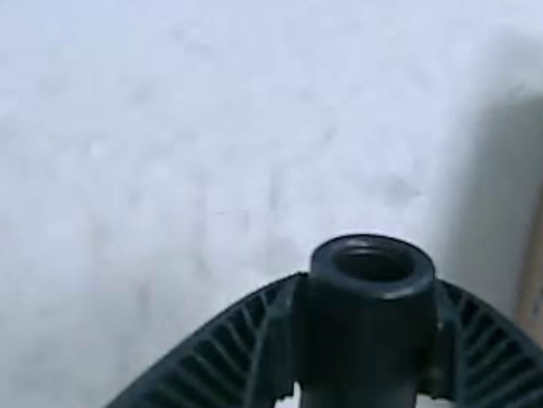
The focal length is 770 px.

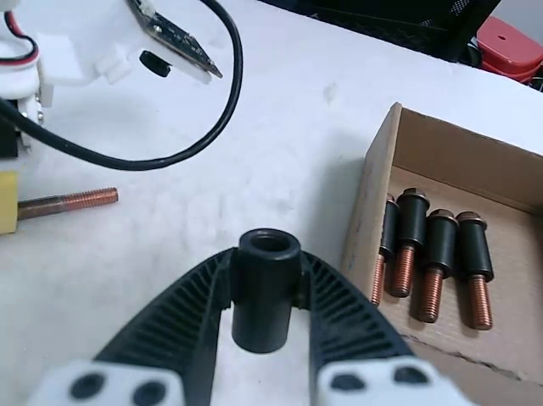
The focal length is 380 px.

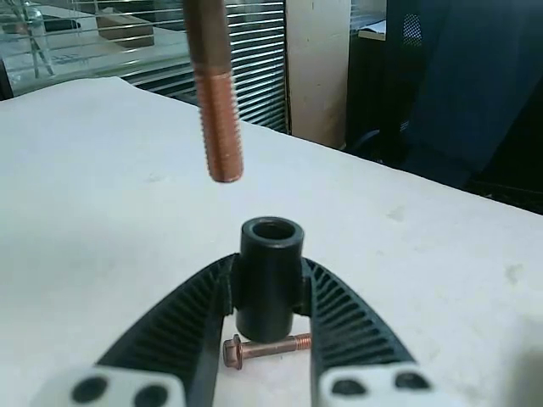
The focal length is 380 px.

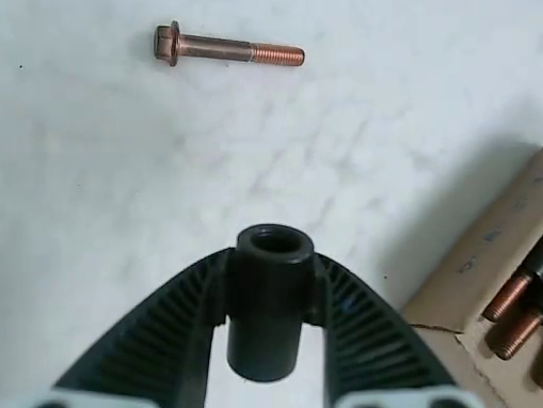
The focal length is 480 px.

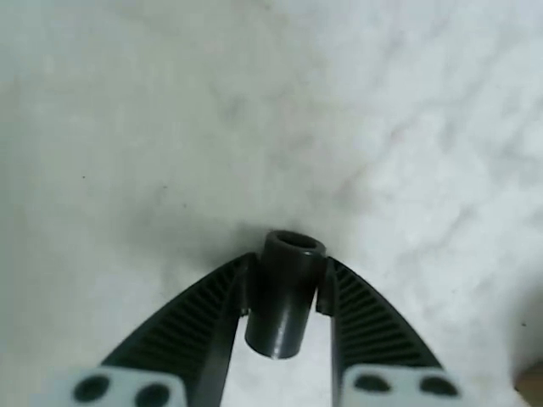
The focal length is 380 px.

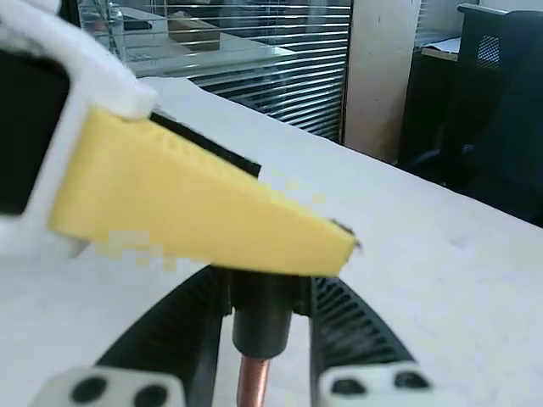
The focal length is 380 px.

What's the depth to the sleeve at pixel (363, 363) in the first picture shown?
12.3 cm
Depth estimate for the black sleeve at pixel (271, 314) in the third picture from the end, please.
12.3 cm
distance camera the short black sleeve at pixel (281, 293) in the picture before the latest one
11.3 cm
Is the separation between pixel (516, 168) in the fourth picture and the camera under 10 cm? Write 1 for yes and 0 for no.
0
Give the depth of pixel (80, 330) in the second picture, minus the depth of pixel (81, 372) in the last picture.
9.9 cm
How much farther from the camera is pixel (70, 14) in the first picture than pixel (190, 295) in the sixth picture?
16.7 cm
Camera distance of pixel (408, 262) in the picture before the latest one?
12.3 cm
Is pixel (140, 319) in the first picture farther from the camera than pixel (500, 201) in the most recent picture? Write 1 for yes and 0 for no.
0
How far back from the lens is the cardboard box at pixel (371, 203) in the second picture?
20.4 cm
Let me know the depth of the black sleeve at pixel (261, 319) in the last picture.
12.1 cm
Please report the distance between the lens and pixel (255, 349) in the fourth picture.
12.8 cm
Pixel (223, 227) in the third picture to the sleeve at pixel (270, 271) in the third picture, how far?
22.9 cm
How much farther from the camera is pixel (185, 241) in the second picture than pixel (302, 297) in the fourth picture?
8.9 cm
